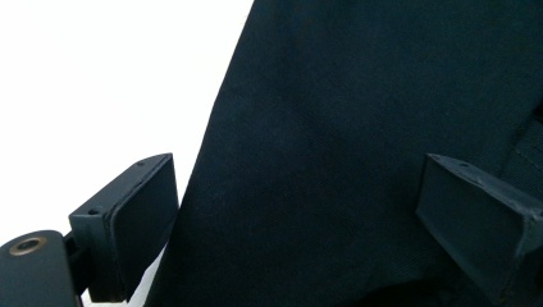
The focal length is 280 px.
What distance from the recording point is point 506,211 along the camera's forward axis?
65 millimetres

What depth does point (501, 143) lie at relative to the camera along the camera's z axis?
0.491ft

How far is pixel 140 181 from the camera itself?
0.255 feet

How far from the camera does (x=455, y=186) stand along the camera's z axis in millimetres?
81

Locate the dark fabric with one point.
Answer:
(357, 159)

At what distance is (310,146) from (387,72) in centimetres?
7.0

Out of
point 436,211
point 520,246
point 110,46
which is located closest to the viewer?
point 520,246

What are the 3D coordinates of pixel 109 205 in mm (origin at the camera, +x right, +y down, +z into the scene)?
(-38, 12, 65)

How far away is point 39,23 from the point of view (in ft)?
0.551

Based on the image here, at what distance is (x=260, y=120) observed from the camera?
0.425 feet

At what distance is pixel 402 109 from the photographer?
14.9cm

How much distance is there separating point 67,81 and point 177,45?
6.1 centimetres

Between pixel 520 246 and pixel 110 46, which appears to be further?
pixel 110 46

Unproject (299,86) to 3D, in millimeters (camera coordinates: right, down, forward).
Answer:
(14, -35, 144)

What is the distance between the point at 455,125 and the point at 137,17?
19.6 cm

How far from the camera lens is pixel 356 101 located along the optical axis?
147 millimetres
